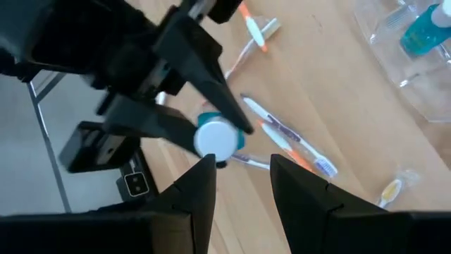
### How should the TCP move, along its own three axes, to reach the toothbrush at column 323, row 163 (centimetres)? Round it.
13 right; 11 down; 19 forward

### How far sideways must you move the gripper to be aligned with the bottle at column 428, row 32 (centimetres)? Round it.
20 right

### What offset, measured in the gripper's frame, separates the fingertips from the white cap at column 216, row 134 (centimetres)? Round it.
1 left; 1 up; 2 forward

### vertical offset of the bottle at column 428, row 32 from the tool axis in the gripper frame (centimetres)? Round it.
6 up

